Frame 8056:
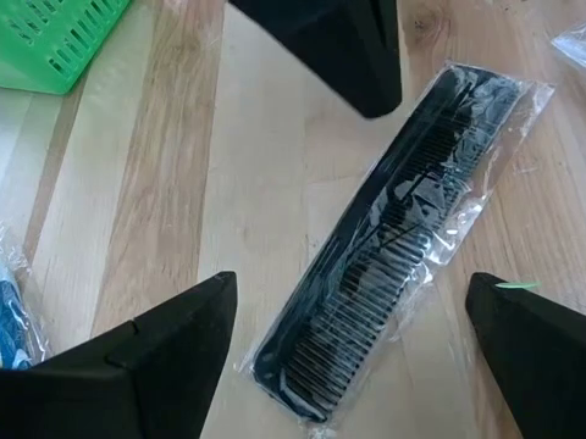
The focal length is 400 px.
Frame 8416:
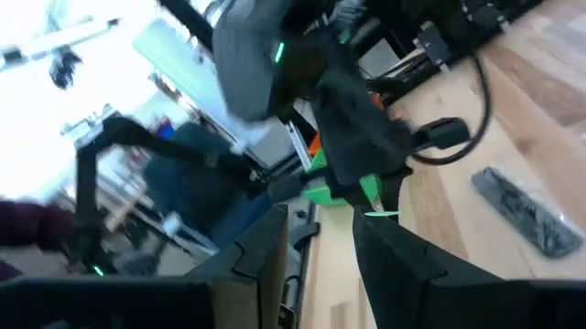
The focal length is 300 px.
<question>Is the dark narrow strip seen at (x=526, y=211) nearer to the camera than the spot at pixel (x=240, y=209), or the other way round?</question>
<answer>dark narrow strip seen at (x=526, y=211)</answer>
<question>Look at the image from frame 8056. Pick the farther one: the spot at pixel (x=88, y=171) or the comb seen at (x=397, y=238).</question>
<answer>spot at pixel (x=88, y=171)</answer>
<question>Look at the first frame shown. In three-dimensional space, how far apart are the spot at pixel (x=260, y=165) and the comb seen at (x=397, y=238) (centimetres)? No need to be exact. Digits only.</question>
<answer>6</answer>
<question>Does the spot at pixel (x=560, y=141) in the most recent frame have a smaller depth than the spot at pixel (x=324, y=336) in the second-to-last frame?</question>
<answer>No.</answer>
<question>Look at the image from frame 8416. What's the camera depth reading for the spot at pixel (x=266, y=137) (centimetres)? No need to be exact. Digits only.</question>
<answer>463</answer>
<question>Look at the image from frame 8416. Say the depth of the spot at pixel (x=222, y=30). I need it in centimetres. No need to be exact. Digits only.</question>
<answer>21</answer>
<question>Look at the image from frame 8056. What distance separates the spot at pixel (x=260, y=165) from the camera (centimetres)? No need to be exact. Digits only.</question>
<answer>16</answer>
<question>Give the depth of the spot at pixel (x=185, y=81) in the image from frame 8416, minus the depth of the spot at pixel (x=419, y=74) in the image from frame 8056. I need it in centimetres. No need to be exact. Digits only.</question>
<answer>398</answer>
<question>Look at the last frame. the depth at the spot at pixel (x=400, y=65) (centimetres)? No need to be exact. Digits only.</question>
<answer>70</answer>
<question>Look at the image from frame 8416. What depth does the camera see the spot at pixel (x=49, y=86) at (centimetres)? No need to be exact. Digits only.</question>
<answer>420</answer>
